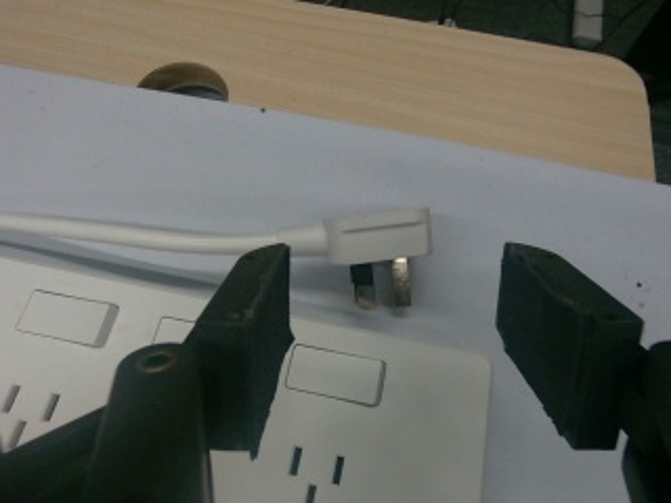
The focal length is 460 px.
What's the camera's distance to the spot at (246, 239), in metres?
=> Around 0.159 metres.
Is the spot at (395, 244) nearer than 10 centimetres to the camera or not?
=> No.
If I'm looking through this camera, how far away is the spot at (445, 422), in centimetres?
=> 13.6 centimetres, roughly.
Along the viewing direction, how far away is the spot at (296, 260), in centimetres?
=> Its depth is about 18.2 centimetres.
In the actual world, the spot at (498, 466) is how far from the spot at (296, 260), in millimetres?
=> Around 104 millimetres.
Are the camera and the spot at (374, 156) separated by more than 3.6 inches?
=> Yes.
